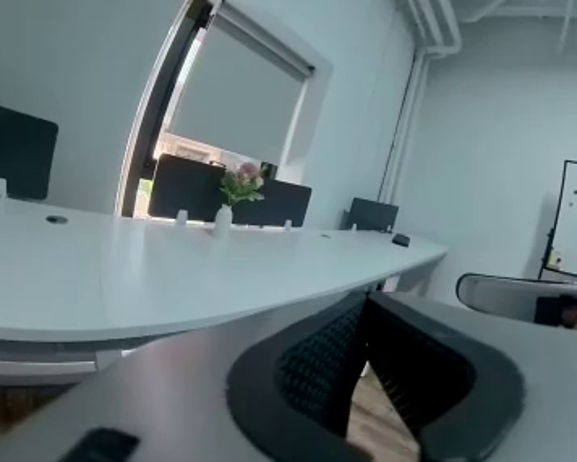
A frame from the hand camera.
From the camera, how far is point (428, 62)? 6.0 feet
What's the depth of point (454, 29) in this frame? 4.3 feet
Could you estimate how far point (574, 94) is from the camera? 3.2 feet
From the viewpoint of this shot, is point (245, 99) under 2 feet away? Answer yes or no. No
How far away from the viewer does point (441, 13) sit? 4.5 feet
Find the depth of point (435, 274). 6.8 feet
